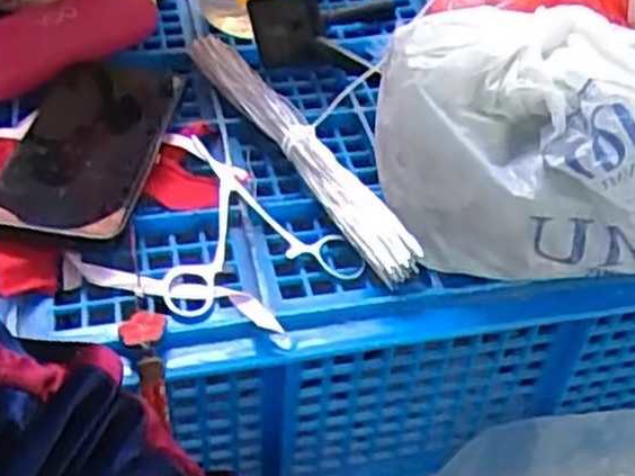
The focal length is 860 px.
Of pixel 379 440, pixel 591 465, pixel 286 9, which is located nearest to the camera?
pixel 591 465

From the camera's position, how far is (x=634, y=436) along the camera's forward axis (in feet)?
1.547

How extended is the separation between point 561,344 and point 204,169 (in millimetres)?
239

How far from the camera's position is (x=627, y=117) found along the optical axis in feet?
1.325

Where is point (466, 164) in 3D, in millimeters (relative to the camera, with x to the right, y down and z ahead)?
(76, -37, 439)

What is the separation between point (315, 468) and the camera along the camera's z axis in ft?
1.778

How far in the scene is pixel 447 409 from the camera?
53.0 centimetres

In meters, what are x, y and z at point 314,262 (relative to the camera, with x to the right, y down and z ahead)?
(-0.001, 0.014, 0.481)

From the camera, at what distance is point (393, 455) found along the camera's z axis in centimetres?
55.1

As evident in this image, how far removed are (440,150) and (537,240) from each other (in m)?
0.069

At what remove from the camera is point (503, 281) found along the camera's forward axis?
46.6 centimetres

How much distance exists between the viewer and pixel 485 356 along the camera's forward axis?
19.67 inches

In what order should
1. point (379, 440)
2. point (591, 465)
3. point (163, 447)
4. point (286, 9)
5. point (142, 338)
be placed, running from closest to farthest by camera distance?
1. point (163, 447)
2. point (142, 338)
3. point (591, 465)
4. point (379, 440)
5. point (286, 9)

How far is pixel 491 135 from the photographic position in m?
0.450

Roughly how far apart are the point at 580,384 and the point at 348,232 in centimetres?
19.1

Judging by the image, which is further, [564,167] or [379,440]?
[379,440]

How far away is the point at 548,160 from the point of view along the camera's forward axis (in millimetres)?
433

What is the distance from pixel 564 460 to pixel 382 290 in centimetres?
14.6

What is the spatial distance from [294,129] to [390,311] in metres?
0.139

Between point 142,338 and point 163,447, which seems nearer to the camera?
point 163,447

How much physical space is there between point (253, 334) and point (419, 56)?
172 millimetres

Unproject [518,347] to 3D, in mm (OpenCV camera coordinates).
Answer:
(118, 64, 499)
